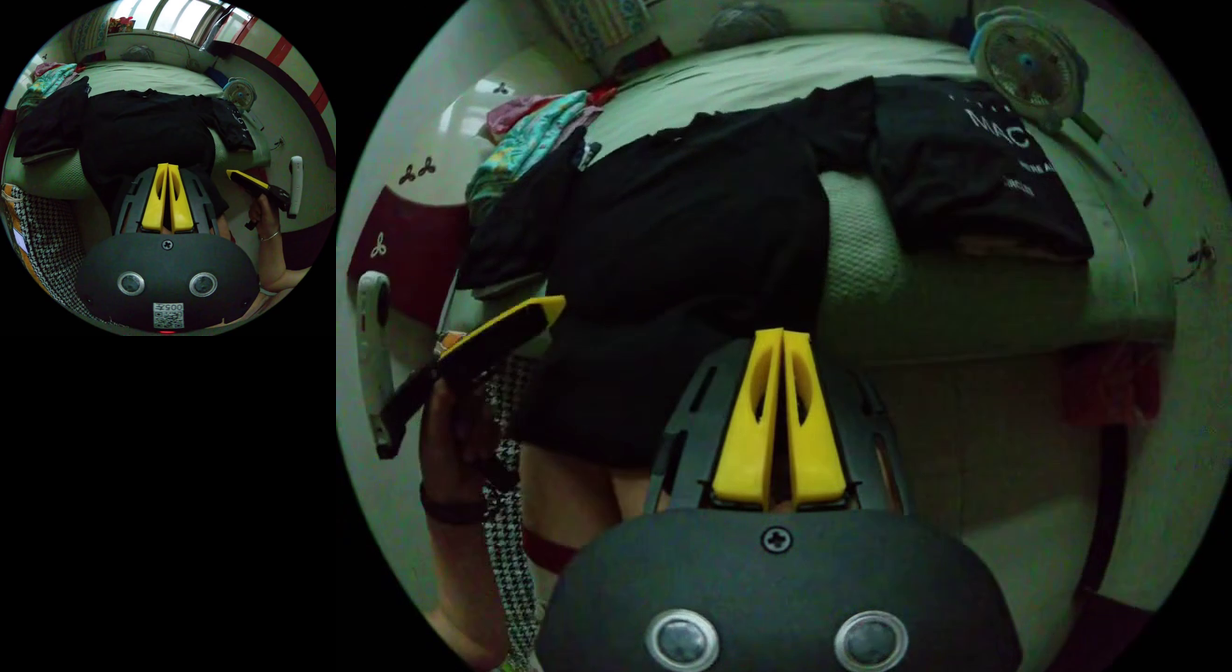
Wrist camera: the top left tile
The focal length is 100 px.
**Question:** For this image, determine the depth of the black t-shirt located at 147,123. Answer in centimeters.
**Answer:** It's about 50.5 centimeters away.

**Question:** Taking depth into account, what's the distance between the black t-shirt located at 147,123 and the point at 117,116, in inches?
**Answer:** Roughly 7.4 inches.

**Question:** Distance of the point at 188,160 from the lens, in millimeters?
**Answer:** Somewhere near 512 millimeters.

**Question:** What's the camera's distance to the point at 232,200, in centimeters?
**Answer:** 140.7 centimeters.

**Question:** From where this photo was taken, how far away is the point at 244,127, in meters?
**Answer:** Somewhere near 0.721 meters.

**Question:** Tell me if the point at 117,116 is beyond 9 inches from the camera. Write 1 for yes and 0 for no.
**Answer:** 1

